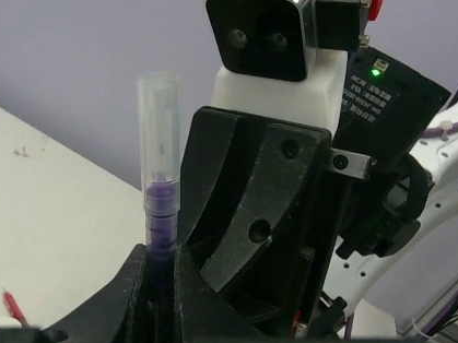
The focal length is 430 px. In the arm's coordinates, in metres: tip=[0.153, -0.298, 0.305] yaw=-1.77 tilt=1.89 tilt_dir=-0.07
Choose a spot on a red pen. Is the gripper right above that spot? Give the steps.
Red pen: at (14, 307)
Going straight down, the gripper lands: below the image
Offset right in the image ~ -0.070 m
Offset up in the image ~ 0.235 m
Image right, in the arm's axes = (cos(yaw), sin(yaw)) = (cos(-1.77), sin(-1.77)) = (-0.198, -0.980)
Image up, in the arm's axes = (-sin(yaw), cos(yaw)) = (0.980, -0.198)
Move = offset right * image right + offset up * image up = -0.070 * (-0.198, -0.980) + 0.235 * (0.980, -0.198) = (0.244, 0.022) m
New position = tip + move = (0.153, -0.298) + (0.244, 0.022) = (0.397, -0.276) m
Length of the move = sqrt(0.244**2 + 0.022**2) = 0.245 m
Lined up (within 0.02 m)? 0.245 >= 0.02, so no
